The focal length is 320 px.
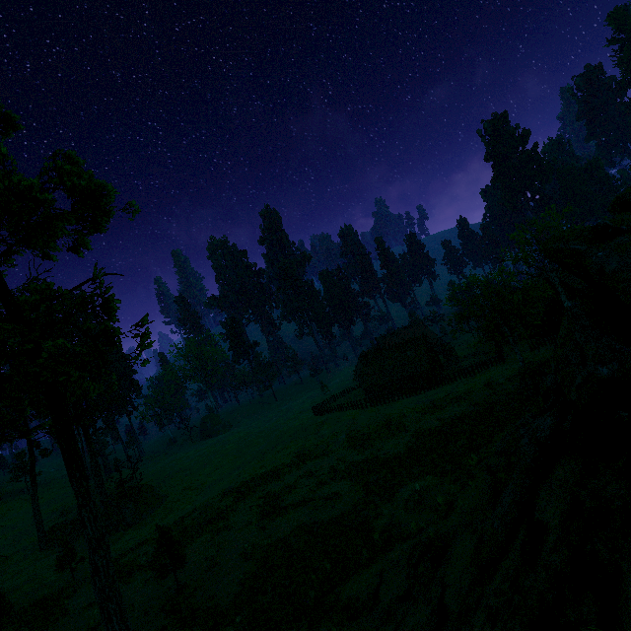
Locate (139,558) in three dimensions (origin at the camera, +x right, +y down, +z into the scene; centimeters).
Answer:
(-1435, 1981, 2572)

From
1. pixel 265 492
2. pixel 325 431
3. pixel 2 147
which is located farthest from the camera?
pixel 325 431

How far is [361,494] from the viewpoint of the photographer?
2011 cm

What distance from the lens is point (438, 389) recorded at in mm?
40656

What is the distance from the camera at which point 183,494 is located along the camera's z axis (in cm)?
3941

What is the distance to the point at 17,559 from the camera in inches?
1457

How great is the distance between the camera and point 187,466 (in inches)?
2060

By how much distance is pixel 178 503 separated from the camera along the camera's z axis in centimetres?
3709

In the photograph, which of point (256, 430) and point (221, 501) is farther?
point (256, 430)

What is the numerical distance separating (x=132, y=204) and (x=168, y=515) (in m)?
34.8

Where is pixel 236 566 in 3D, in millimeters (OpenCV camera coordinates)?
(-4457, 14092, 17719)

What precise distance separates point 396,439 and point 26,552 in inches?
1833

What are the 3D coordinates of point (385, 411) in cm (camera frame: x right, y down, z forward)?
(874, 1192, 3912)

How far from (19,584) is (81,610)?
50.7 feet

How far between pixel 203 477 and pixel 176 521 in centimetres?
1259

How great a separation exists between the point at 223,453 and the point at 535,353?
160 ft

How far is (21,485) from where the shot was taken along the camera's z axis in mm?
67938

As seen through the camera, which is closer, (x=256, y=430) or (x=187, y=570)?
(x=187, y=570)

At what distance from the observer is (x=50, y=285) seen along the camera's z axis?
11633 mm

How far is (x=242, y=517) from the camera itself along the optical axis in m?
25.6

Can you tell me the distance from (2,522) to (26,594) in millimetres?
37755

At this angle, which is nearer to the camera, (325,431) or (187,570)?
(187,570)

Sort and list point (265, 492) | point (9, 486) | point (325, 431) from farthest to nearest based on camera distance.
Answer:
point (9, 486) > point (325, 431) > point (265, 492)
